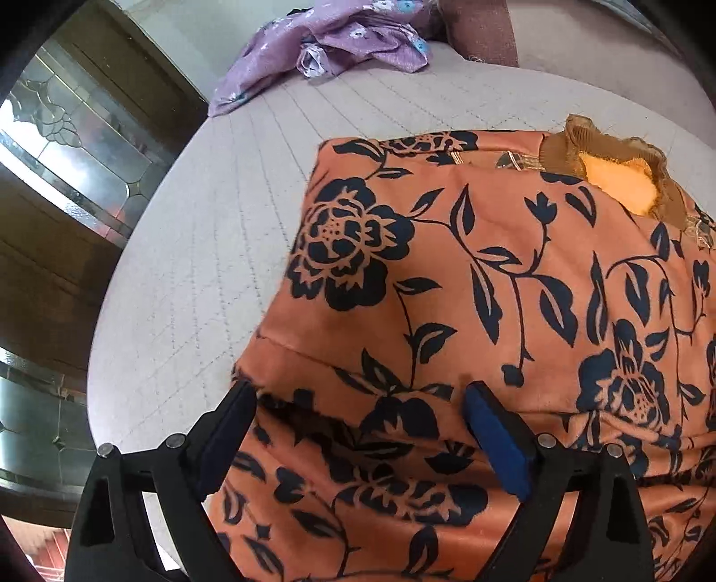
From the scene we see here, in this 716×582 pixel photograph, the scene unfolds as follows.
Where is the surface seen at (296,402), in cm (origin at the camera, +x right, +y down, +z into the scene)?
(-2.7, 4.1, 11.5)

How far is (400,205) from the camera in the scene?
146mm

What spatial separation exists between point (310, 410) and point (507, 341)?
9.7cm

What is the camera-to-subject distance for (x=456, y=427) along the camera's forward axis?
0.10m

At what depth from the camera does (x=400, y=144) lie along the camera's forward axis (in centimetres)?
17.8

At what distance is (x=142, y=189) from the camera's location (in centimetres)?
60.4

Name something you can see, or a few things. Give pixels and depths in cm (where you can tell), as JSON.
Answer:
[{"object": "pale quilted bed", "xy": [201, 268], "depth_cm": 23.5}, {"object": "purple flowered garment", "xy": [339, 40]}]

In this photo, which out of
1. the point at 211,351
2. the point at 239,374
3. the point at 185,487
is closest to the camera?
the point at 185,487

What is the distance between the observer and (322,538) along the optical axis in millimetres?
101

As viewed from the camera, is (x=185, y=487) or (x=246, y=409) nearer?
(x=185, y=487)

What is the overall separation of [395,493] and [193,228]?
1.048ft

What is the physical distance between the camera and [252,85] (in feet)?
1.04

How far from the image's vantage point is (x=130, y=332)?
0.26 metres

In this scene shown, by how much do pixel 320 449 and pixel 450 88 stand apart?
0.35m

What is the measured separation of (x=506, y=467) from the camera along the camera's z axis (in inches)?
2.76

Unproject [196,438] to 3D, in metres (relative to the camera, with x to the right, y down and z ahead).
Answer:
(-0.052, 0.041, 0.070)

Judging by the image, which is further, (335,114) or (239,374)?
(335,114)

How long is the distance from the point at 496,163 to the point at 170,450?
22.9 centimetres
